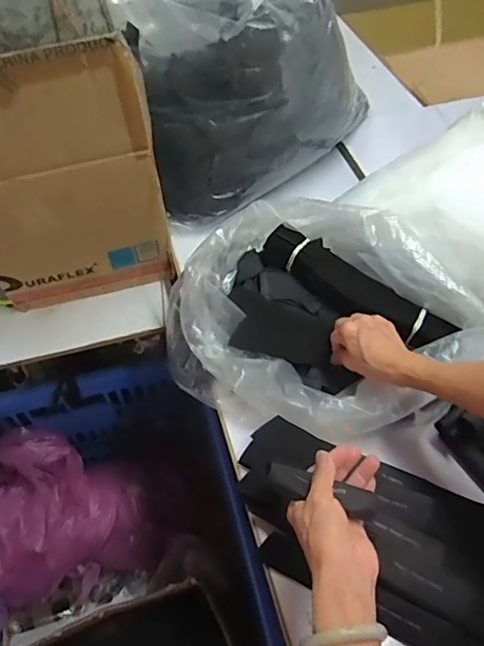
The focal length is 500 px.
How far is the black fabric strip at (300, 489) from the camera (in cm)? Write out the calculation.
Edges: (266, 474), (376, 510)
Actual size ≈ 10.9 cm
Size in the image = √((376 - 266)² + (510 - 474)²) = 116 px
Distance from the camera = focal length × actual size / size in the image = 500 × 10.9 / 116 = 47.0 cm
